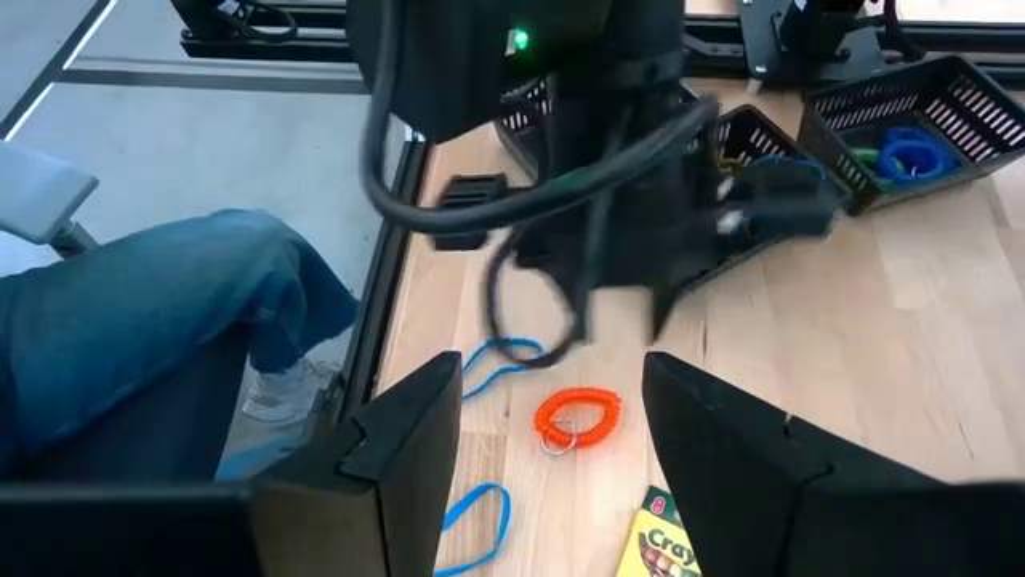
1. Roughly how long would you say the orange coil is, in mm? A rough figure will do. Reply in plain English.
Maybe 56 millimeters.
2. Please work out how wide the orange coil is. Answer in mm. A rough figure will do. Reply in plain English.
Just about 39 millimeters.
